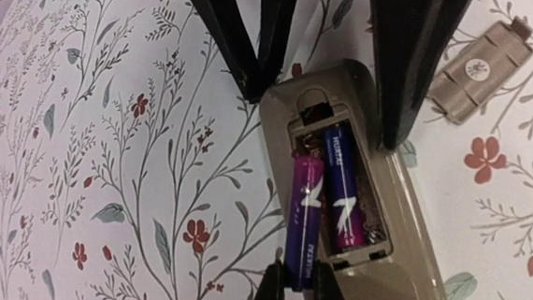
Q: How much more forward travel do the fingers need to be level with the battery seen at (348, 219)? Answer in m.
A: About 0.014 m
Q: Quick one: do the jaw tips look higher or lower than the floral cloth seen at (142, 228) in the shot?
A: Lower
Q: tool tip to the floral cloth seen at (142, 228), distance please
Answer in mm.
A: About 99 mm
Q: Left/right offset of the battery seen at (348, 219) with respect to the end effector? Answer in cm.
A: Right 1.7 cm
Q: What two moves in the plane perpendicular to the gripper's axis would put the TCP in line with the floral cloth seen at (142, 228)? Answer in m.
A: Left 0.082 m; down 0.031 m
